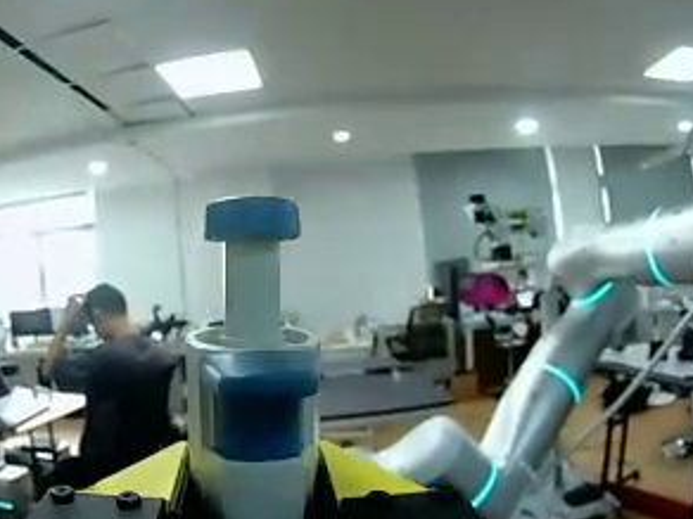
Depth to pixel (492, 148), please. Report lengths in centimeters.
I'd say 558.4cm.
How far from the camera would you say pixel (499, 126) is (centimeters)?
It's 471.6cm away.
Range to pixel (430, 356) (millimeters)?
Roughly 4827mm.
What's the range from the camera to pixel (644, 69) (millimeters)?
Its depth is about 3503mm.
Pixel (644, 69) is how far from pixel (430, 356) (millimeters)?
3312mm
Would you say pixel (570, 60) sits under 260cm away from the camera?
No.
